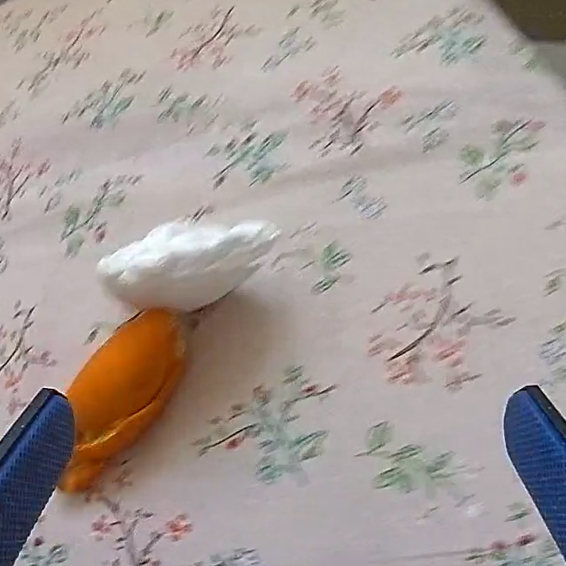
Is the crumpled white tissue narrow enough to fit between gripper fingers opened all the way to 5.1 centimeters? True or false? true
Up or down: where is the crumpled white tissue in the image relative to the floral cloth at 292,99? down
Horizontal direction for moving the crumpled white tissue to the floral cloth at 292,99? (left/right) right
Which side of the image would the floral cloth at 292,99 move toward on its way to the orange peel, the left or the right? left
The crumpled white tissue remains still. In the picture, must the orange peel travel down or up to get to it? up
